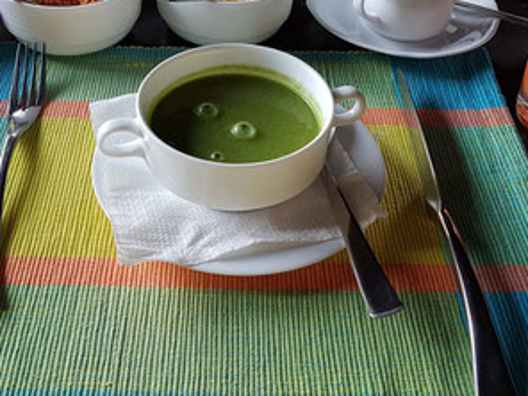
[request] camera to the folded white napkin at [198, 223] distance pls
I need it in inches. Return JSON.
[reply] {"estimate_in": 25.7}
